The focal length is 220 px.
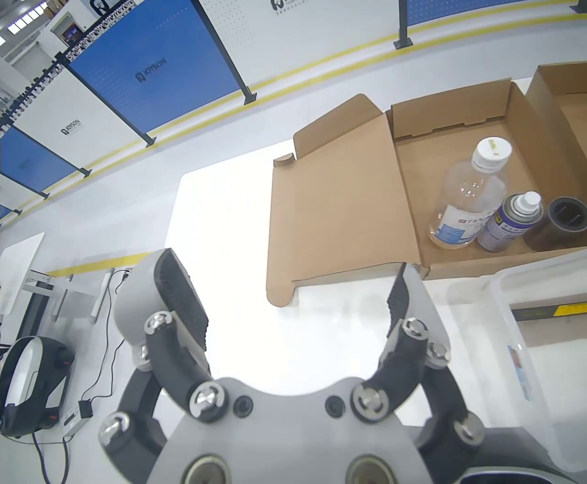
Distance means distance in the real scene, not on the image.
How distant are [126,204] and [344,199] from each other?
8.943 ft

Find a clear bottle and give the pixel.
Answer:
(468,201)

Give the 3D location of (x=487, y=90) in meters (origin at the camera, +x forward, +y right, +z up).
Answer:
(0.348, 0.344, 0.282)

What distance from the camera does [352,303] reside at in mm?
366

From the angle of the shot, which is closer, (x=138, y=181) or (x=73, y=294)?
(x=73, y=294)

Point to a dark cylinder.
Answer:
(556, 221)

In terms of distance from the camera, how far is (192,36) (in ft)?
5.848

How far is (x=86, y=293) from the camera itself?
1.949m

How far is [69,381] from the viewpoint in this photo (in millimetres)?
1543

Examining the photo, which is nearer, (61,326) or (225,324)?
(225,324)

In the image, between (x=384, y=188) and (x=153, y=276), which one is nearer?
(x=153, y=276)

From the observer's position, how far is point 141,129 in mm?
2647

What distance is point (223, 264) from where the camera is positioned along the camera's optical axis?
0.495m

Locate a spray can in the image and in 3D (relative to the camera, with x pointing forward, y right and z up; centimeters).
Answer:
[507,221], at (25.1, 26.4, 3.7)

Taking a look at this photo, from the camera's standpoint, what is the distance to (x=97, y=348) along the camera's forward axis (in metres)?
1.578

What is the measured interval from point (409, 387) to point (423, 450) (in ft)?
0.060

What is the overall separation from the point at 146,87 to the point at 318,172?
9.128 feet

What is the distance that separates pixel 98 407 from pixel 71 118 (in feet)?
10.245

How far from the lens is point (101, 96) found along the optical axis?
2203 mm

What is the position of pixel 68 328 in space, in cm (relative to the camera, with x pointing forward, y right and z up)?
(181.3, -196.7, -68.6)
